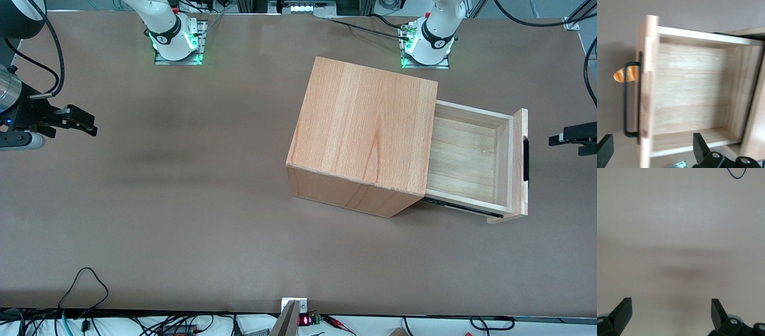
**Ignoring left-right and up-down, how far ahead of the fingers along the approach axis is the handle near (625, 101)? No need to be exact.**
Estimated 0.13 metres.

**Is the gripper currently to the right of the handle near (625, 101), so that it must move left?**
Yes.

